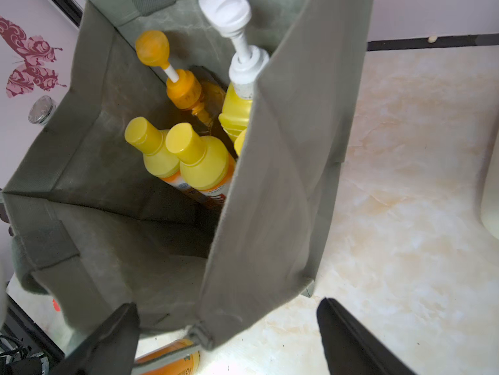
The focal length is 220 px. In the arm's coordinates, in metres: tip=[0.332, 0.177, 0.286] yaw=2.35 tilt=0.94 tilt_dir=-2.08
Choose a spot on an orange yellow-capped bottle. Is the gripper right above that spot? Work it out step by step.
Orange yellow-capped bottle: at (207, 162)
Where the gripper would land: (295, 301)
Offset right in the image ≈ -0.047 m
Offset up in the image ≈ 0.115 m
Image right, in the arm's axes = (cos(yaw), sin(yaw)) = (cos(2.35), sin(2.35)) = (-0.703, 0.711)
Image up, in the arm's axes = (-sin(yaw), cos(yaw)) = (-0.711, -0.703)
Move = offset right × image right + offset up × image up = -0.047 × (-0.703, 0.711) + 0.115 × (-0.711, -0.703) = (-0.049, -0.114) m
Target = tip + move = (0.332, 0.177) + (-0.049, -0.114) = (0.283, 0.063) m
Distance to move = √((-0.049)² + (-0.114)²) = 0.124 m
Lined up (within 0.02 m)? 0.124 ≥ 0.02, so no
